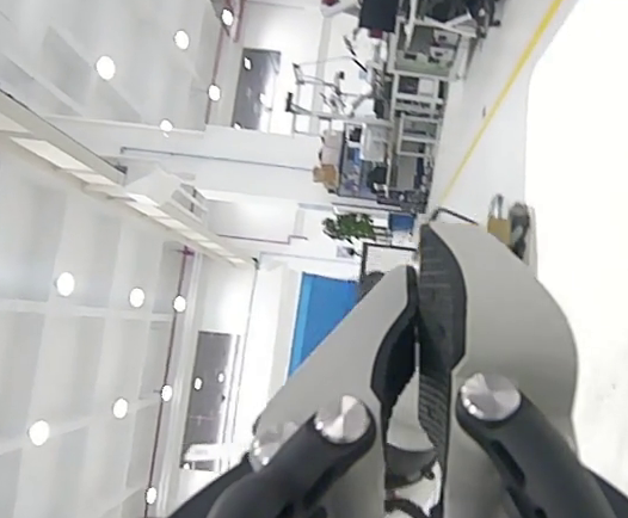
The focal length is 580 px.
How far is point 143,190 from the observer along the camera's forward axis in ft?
15.94

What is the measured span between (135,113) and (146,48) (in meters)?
0.63

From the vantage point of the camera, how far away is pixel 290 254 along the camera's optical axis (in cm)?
629.7

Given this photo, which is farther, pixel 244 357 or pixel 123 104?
pixel 244 357

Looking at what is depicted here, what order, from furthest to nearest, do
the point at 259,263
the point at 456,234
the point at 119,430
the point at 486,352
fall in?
the point at 259,263
the point at 119,430
the point at 456,234
the point at 486,352

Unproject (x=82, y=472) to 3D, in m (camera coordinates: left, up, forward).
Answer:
(2.001, -1.853, 5.280)

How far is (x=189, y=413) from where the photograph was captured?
6298 millimetres

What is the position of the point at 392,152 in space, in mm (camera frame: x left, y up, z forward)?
(-773, 1037, 5416)

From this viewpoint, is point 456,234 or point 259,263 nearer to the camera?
point 456,234

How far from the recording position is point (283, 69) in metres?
6.18

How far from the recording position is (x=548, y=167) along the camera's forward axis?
0.53 meters

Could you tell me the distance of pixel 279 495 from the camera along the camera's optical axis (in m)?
0.08

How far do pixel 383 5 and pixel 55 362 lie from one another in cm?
381.3

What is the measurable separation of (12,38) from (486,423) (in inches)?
168.07

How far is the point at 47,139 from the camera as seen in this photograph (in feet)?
12.35

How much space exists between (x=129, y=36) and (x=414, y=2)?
2.46 metres

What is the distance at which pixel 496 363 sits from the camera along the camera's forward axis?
0.315ft

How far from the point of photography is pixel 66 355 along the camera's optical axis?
16.199 ft

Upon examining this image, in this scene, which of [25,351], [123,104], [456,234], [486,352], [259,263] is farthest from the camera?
[259,263]

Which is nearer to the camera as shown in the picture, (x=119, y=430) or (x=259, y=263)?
(x=119, y=430)

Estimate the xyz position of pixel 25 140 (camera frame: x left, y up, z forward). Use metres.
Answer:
(1.789, 0.761, 3.817)

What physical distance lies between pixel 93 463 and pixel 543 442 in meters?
5.96

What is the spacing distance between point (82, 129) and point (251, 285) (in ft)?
8.15
